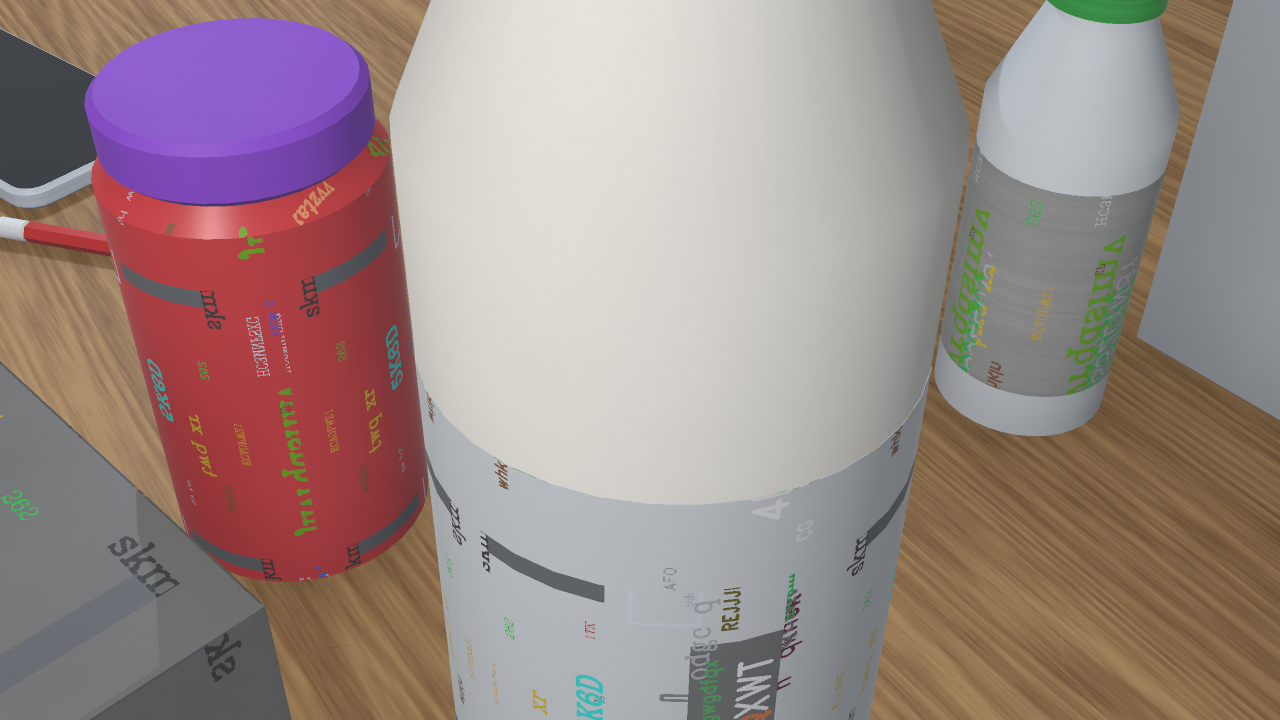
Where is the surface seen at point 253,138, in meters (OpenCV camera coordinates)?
(-0.078, -0.045, 0.292)

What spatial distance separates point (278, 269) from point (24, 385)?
0.068m

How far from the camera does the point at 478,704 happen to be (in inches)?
9.25

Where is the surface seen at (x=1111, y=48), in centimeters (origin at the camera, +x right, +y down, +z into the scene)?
(11.5, -7.6, 35.2)

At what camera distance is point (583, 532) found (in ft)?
0.626

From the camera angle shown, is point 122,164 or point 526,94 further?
point 122,164

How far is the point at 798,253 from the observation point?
0.536 ft

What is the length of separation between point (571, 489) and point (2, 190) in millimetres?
390

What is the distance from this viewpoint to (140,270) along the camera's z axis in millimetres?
311

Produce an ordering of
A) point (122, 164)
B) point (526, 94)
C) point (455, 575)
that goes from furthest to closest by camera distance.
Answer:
point (122, 164) > point (455, 575) > point (526, 94)

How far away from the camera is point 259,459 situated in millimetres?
339

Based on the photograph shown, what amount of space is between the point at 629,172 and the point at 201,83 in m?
0.180

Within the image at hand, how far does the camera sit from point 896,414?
19.4 cm

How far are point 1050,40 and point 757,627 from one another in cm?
21.3

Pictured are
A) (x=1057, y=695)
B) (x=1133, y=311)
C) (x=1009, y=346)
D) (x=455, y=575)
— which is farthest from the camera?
(x=1133, y=311)

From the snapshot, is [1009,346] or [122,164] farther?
[1009,346]

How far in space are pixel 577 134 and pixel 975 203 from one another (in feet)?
0.827

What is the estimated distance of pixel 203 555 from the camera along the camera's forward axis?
0.934 feet

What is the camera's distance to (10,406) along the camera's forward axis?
0.318 metres

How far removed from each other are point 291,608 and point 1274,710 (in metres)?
0.241

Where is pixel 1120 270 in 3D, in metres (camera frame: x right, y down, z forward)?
(0.128, -0.024, 0.387)

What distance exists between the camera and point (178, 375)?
0.327m

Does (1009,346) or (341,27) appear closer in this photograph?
(1009,346)
